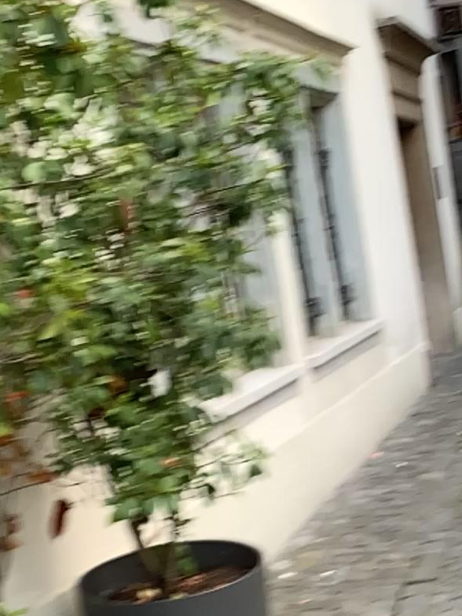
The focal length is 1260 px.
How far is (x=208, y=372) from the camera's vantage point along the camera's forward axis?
3043 millimetres

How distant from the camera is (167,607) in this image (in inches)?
128

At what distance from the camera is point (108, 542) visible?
3925mm

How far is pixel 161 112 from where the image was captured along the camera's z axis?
2726 mm

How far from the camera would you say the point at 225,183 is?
2815 millimetres

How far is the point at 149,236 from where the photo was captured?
2.80 m
